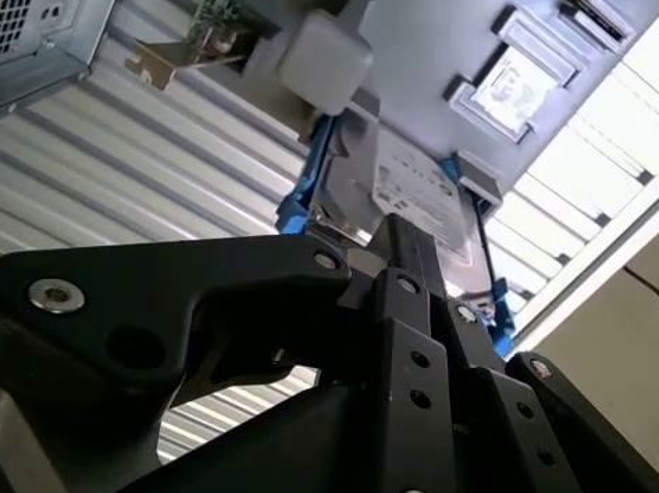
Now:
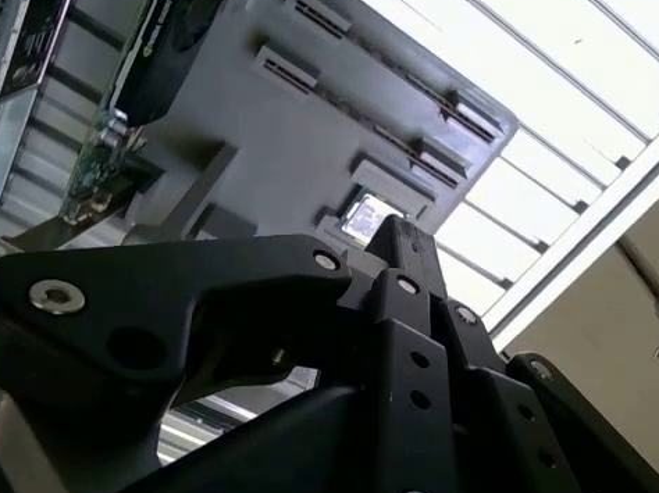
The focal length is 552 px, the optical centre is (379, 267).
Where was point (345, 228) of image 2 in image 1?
[482, 98]
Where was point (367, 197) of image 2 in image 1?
[513, 60]
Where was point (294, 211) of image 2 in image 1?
[423, 81]
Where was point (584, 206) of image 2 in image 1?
out of view
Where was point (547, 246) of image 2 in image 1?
out of view
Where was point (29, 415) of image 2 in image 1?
on the gripper
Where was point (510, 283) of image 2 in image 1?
[649, 178]
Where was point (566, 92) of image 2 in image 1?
out of view
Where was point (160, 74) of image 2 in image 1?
out of view
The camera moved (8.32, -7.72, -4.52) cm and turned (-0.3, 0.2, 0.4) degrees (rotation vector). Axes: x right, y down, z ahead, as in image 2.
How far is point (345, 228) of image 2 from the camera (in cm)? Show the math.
In image 1: (482, 98)
Lens distortion: small
Corrected for the turn = (482, 98) rotated by (0.3, -0.2, -0.4) degrees = (479, 94)
Shift in x = 479 - 345 = 134 px
Pixels from centre = 479 - 379 = 100 px
Depth = (focal length × move right - pixels from centre × move ahead) / shift = (552 × 8.32 - 100 × (-4.52)) / 134 = (4592.64 - (-452)) / 134 = 5044.64 / 134 = 37.6 cm
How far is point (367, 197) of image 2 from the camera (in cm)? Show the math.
In image 1: (513, 60)
Lens distortion: small
Corrected for the turn = (513, 60) rotated by (0.3, -0.2, -0.4) degrees = (510, 56)
Shift in x = 510 - 367 = 143 px
Pixels from centre = 510 - 379 = 131 px
Depth = (focal length × move right - pixels from centre × move ahead) / shift = (552 × 8.32 - 131 × (-4.52)) / 143 = (4592.64 - (-592.12)) / 143 = 5184.76 / 143 = 36.3 cm
